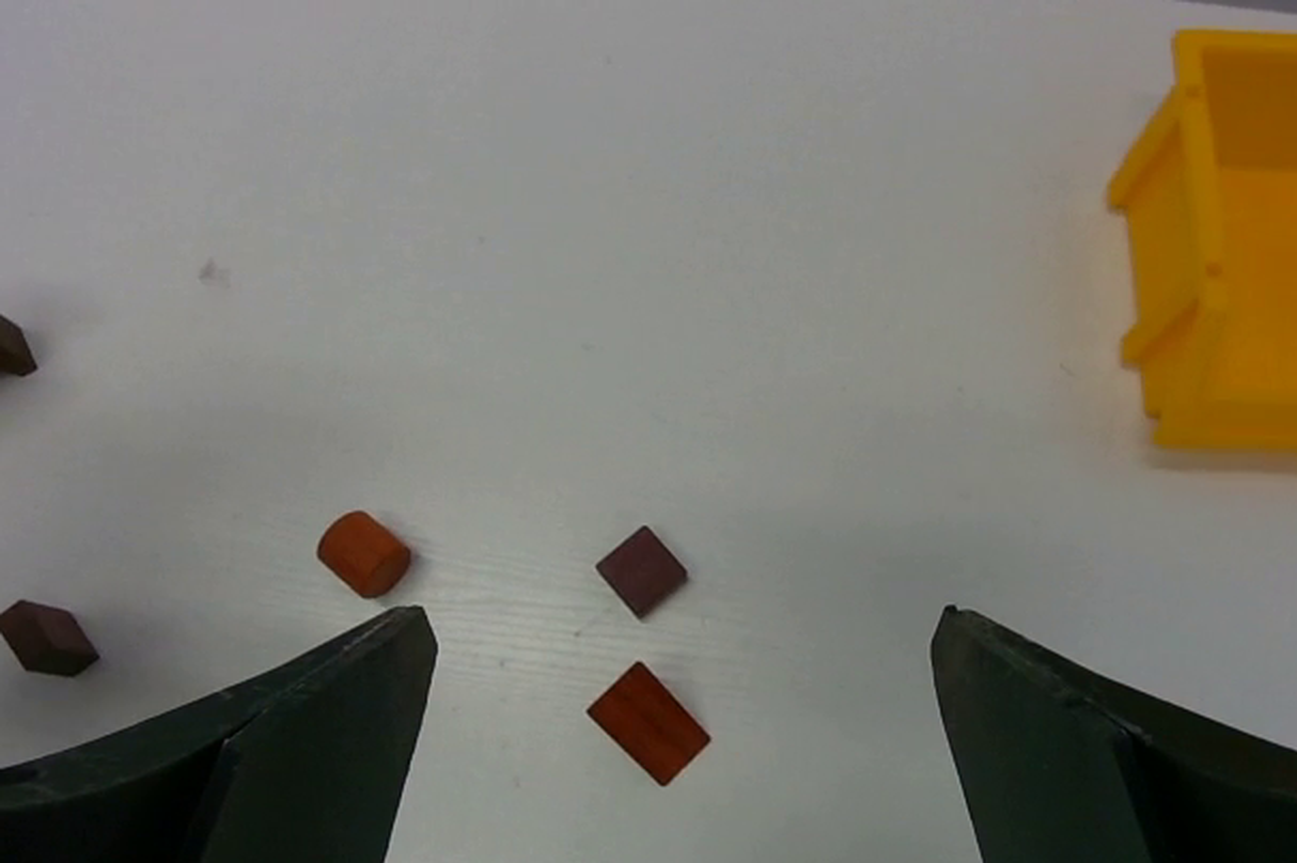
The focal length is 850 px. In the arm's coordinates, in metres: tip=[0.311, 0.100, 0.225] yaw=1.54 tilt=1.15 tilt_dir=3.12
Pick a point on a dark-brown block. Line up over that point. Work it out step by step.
Dark-brown block: at (45, 635)
Spot straight below the gripper: (693, 711)
Error right in the picture ≈ -0.276 m
Error up in the picture ≈ 0.029 m
Picture right, in the arm's axes = (cos(yaw), sin(yaw)) = (cos(1.54), sin(1.54)) = (0.031, 1.000)
Picture up, in the arm's axes = (-sin(yaw), cos(yaw)) = (-1.000, 0.031)
Move = error right × picture right + error up × picture up = -0.276 × (0.031, 1.000) + 0.029 × (-1.000, 0.031) = (-0.038, -0.275) m
Target = tip + move = (0.311, 0.100) + (-0.038, -0.275) = (0.273, -0.175) m
Length of the move = √((-0.038)² + (-0.275)²) = 0.278 m
Lined up before moving (within 0.02 m)? 0.278 ≥ 0.02, so no
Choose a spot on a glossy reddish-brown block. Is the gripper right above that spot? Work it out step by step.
Glossy reddish-brown block: at (637, 714)
Spot straight below the gripper: (693, 711)
Error right in the picture ≈ -0.023 m
Error up in the picture ≈ -0.004 m
Picture right, in the arm's axes = (cos(yaw), sin(yaw)) = (cos(1.54), sin(1.54)) = (0.031, 1.000)
Picture up, in the arm's axes = (-sin(yaw), cos(yaw)) = (-1.000, 0.031)
Move = error right × picture right + error up × picture up = -0.023 × (0.031, 1.000) + (-0.004) × (-1.000, 0.031) = (0.003, -0.023) m
Target = tip + move = (0.311, 0.100) + (0.003, -0.023) = (0.314, 0.077) m
Length of the move = √(0.003² + (-0.023)²) = 0.023 m
Lined up (within 0.02 m)? 0.023 ≥ 0.02, so no
